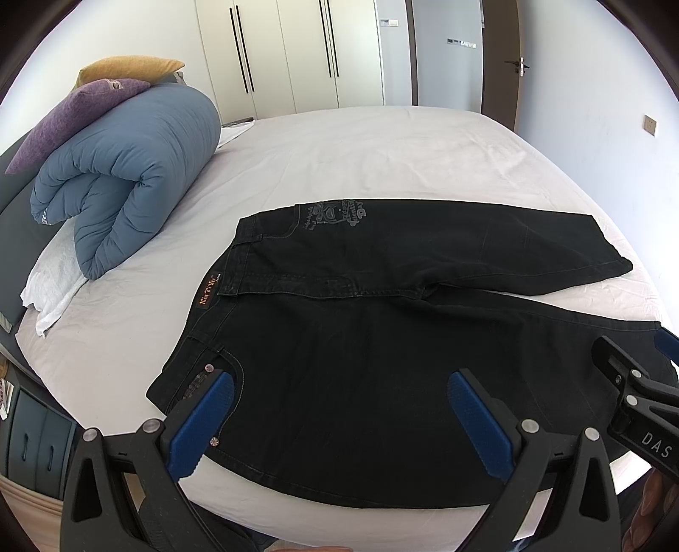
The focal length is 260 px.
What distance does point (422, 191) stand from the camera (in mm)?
470

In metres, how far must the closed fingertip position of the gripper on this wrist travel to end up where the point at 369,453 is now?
0.123

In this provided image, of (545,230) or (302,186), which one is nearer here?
(545,230)

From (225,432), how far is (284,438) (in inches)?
2.46

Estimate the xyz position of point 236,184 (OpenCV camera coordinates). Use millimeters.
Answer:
(-262, -282, 602)

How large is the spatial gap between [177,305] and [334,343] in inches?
10.51

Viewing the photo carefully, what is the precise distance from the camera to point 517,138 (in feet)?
2.401

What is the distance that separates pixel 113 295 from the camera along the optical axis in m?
0.399

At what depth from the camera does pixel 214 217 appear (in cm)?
50.9

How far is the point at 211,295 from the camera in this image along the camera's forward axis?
0.326 metres

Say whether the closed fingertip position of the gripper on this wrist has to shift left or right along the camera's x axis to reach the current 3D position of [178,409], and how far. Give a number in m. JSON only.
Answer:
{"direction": "left", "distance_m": 0.057}

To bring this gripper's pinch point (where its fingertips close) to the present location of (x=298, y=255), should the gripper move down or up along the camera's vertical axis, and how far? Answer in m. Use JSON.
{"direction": "up", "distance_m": 0.086}

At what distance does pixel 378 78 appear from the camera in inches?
76.90

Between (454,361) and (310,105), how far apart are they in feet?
9.365

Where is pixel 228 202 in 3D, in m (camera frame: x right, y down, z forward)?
(-0.251, -0.209, 0.543)

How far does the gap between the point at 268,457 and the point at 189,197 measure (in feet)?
2.229

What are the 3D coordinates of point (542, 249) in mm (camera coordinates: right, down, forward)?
(314, -66, 306)

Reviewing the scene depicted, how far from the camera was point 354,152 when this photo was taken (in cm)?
63.8

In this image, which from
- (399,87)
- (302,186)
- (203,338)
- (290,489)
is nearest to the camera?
(290,489)

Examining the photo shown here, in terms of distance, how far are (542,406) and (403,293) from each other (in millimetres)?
201

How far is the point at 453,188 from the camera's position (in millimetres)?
471

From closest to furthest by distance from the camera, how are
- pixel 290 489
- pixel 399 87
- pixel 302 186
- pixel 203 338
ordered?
1. pixel 290 489
2. pixel 203 338
3. pixel 302 186
4. pixel 399 87

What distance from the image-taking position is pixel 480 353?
0.758 feet

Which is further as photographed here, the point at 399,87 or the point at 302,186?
the point at 399,87

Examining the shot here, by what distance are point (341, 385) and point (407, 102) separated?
2.918 meters

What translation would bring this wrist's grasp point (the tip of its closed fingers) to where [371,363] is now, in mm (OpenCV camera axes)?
(33, 33, 113)

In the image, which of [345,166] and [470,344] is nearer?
[470,344]
